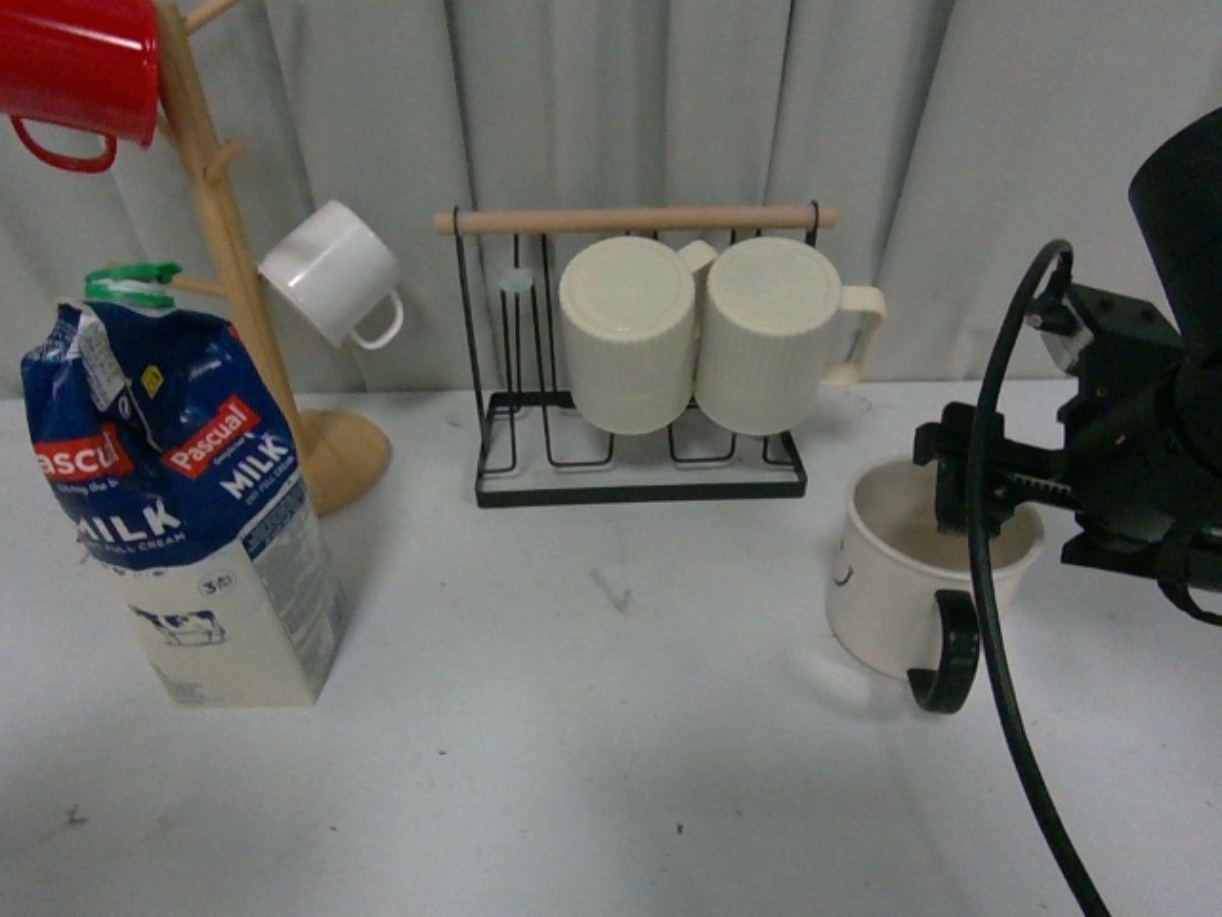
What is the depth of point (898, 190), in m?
0.53
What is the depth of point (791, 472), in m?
0.54
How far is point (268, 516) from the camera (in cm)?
33.6
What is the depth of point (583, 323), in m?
0.41
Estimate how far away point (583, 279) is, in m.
0.41
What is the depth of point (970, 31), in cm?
45.4
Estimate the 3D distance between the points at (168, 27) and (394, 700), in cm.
35.1
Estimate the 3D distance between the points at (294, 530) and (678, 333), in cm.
22.3
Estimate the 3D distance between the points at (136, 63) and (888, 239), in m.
0.47
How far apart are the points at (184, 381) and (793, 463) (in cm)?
38.7
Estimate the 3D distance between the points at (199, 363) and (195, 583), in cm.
9.7
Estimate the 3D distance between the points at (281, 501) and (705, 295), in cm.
25.0
